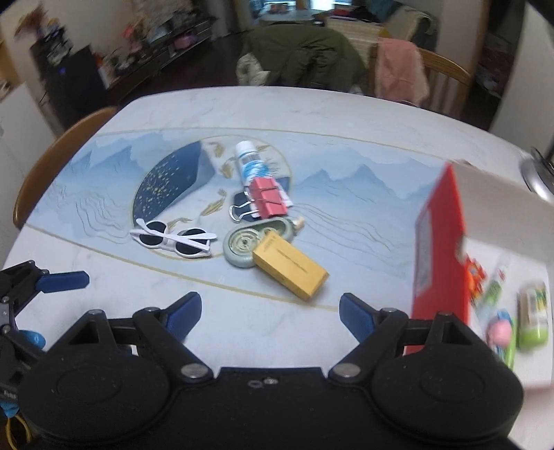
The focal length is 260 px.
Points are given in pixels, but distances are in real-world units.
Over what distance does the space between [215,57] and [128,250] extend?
3.576 metres

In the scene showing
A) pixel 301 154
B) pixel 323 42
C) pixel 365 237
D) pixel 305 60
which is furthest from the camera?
pixel 305 60

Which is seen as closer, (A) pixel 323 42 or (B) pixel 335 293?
(B) pixel 335 293

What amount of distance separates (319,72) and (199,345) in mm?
1155

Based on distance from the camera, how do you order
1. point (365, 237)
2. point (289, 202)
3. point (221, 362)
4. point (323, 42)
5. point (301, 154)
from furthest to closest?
point (323, 42) → point (301, 154) → point (289, 202) → point (365, 237) → point (221, 362)

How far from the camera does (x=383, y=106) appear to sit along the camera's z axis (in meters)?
0.458

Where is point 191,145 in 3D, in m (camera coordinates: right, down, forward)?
(-0.143, -0.162, 0.423)

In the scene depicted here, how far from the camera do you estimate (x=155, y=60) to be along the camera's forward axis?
7.713 ft

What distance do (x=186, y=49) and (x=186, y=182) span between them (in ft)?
12.047

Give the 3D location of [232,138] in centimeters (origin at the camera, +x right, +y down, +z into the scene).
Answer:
(-6.9, -16.8, 42.0)

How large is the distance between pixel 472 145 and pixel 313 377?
565 millimetres

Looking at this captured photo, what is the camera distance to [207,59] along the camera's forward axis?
2.854 meters

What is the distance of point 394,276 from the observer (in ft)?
0.866

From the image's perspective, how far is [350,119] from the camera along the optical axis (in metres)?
0.430

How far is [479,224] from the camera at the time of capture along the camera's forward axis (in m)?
0.250

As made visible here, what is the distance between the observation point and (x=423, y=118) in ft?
1.429

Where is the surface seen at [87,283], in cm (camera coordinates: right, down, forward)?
(-18.4, 4.6, 20.5)

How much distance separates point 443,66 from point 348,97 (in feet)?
2.225

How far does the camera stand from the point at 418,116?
1.440 feet

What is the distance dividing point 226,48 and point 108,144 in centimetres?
363.6

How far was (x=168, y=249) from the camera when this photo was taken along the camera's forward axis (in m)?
0.304

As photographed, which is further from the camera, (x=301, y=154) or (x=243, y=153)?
(x=301, y=154)

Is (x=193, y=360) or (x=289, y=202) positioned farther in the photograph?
(x=289, y=202)
